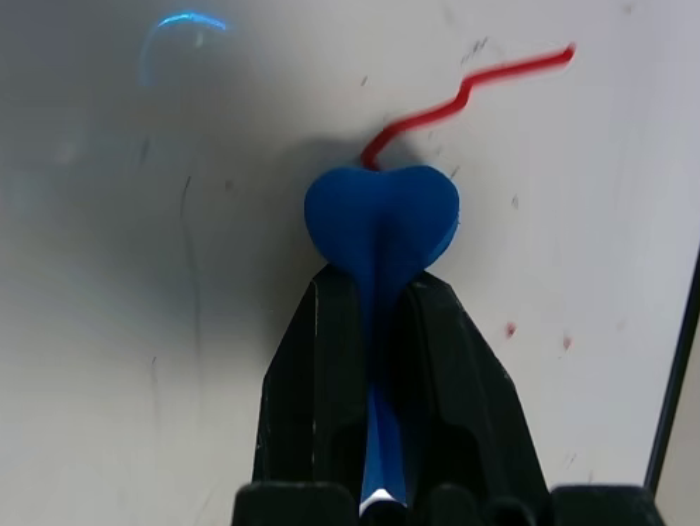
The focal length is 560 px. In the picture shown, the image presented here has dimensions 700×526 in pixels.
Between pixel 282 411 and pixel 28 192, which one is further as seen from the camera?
pixel 28 192

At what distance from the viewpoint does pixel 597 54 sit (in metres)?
0.137

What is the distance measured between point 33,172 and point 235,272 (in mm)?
50

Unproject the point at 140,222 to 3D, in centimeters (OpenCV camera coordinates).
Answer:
(-4.9, -0.9, 12.6)

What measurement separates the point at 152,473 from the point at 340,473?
0.083 m

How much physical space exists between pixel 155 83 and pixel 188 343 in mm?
61

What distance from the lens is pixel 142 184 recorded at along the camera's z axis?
0.407 ft

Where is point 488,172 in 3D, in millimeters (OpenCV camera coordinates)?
(34, -23, 139)

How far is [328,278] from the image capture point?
0.111 metres

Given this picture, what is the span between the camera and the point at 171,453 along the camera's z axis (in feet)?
0.462

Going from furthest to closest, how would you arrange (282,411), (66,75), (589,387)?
1. (589,387)
2. (66,75)
3. (282,411)

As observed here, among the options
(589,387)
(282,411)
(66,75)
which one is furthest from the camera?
(589,387)

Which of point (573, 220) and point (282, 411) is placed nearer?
point (282, 411)

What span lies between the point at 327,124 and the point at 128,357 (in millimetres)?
74

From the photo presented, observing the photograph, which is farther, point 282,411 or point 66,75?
point 66,75

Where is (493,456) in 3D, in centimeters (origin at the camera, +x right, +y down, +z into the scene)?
(2.0, 2.7, 7.8)

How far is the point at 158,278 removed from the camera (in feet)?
0.426

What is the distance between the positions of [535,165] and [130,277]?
0.340 feet

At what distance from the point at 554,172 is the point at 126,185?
105 millimetres

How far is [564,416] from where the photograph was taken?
0.529 feet

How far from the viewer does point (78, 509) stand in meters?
0.139

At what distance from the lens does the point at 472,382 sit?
89mm

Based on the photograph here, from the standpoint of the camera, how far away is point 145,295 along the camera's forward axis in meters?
0.130
